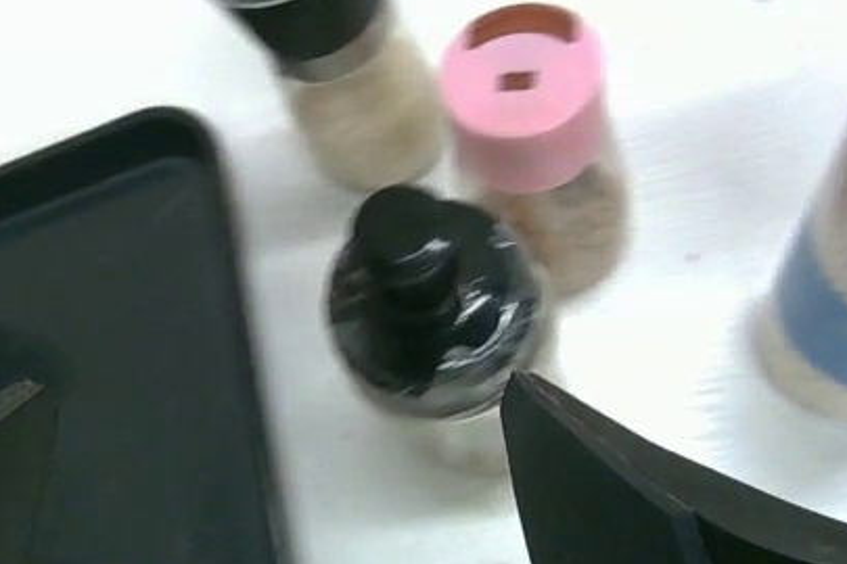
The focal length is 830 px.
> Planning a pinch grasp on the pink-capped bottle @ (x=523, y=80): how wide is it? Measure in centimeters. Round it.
5 centimeters.
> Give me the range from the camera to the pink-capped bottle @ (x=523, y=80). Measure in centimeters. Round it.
23 centimeters.
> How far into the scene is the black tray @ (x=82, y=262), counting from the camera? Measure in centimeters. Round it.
40 centimeters.
